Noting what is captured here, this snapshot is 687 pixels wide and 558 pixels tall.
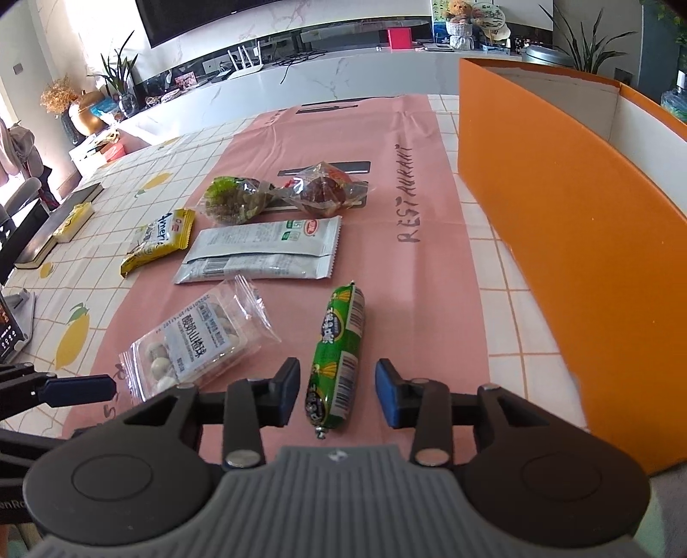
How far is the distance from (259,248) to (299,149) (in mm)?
188

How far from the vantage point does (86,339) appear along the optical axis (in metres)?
0.23

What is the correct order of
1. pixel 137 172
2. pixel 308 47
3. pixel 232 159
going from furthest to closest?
pixel 308 47 > pixel 137 172 > pixel 232 159

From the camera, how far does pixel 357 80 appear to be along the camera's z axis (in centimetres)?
139.3

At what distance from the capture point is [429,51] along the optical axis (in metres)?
1.23

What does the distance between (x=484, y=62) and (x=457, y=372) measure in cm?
24.5

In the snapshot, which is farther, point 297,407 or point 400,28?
point 400,28

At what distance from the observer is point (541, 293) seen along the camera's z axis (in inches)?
6.91

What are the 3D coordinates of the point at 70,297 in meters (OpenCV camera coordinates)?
(-0.313, 0.009, 0.276)

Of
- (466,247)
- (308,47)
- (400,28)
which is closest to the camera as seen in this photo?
(466,247)

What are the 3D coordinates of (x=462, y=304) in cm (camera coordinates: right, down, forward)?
(7.8, 1.0, 19.3)

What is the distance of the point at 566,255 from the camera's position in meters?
0.14

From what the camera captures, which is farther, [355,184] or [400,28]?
[400,28]

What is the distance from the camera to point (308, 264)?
227 mm

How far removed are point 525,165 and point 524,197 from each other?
0.073ft

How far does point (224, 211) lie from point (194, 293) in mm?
78

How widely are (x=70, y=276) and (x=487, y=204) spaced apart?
47.0cm

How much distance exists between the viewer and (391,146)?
34.0cm

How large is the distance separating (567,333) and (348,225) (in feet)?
0.59

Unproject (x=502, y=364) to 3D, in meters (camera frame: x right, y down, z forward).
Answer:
(0.092, 0.043, 0.163)

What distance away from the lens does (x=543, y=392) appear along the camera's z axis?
0.480ft

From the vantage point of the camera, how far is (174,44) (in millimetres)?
1386

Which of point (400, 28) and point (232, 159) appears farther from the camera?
point (400, 28)
